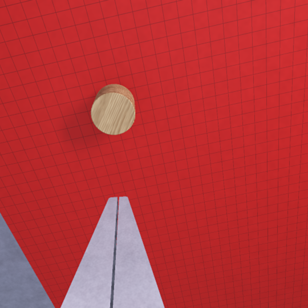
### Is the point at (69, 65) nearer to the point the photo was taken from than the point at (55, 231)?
Yes

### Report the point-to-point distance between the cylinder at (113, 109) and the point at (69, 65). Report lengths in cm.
Around 8.3 cm

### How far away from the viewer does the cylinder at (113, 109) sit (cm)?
Around 32.3 cm

